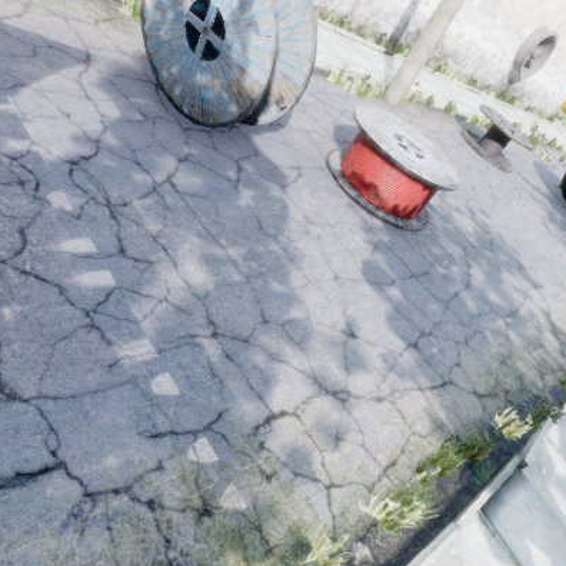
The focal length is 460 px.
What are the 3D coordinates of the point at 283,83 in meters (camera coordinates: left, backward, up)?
(-0.05, -6.55, 2.61)

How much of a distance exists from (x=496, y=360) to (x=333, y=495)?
3.66 metres

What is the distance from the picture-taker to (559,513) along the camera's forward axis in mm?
4335

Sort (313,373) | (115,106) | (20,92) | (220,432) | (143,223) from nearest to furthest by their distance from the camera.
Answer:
(220,432), (313,373), (143,223), (20,92), (115,106)

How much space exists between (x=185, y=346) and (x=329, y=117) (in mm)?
6950

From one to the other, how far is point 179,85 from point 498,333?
18.3ft

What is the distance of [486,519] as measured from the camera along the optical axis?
386 centimetres

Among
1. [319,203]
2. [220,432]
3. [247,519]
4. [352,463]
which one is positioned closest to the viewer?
[247,519]

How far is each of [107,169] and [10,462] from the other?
320 cm

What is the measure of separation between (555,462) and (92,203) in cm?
575

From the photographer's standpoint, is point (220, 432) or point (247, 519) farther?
point (220, 432)

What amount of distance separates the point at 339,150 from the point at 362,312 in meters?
4.03

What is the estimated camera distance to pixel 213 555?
8.94 feet

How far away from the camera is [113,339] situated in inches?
141

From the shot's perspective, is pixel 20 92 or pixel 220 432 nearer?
pixel 220 432

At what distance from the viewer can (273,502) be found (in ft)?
10.3

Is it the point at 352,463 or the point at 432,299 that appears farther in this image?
the point at 432,299

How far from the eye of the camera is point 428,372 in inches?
199

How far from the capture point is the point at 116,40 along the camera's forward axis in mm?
7250

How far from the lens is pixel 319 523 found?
316 centimetres

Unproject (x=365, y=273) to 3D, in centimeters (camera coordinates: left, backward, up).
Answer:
(-109, -594, 9)

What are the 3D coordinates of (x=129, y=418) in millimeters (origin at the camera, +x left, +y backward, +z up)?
(1046, -3169, -945)

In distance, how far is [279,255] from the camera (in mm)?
5356
